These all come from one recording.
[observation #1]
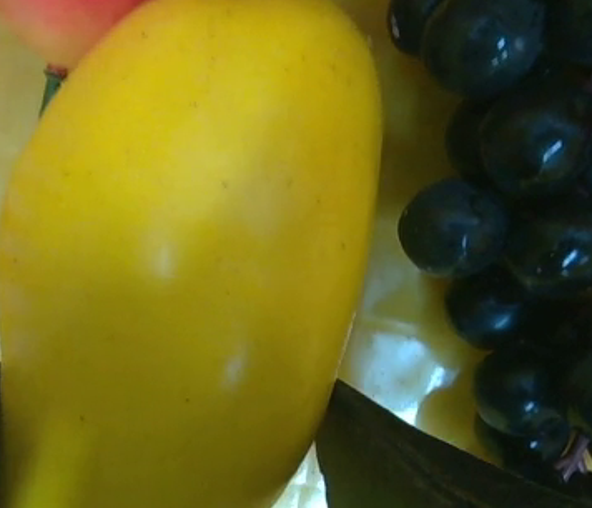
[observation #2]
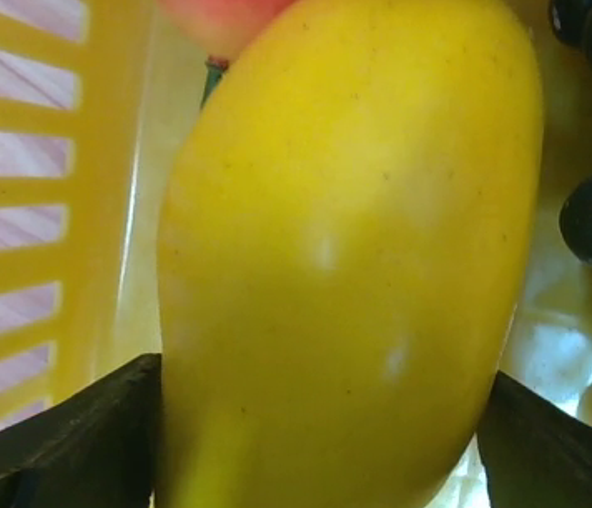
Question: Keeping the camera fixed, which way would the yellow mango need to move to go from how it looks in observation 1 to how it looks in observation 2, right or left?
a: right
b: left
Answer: a: right

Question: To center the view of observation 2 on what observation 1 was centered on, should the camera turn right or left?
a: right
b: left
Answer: a: right

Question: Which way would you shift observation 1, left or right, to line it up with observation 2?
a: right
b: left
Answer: a: right

